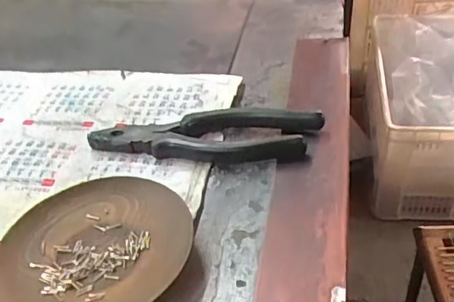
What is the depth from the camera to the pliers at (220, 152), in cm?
38.8
